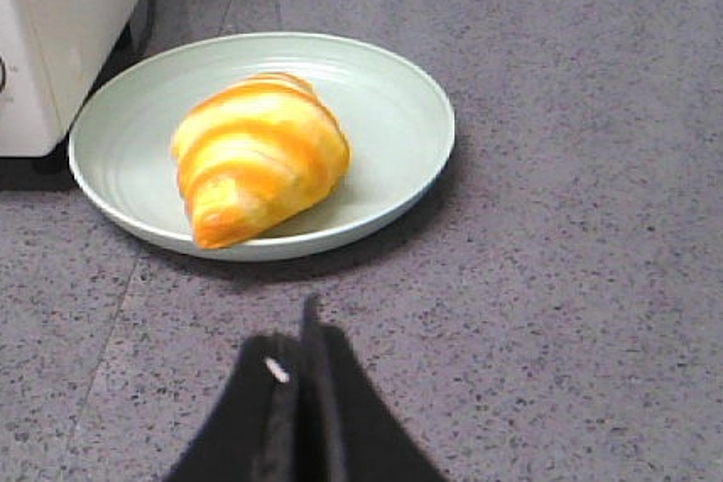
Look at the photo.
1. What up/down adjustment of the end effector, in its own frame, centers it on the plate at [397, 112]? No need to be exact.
down 59 mm
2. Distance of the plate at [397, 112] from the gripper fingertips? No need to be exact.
347 mm
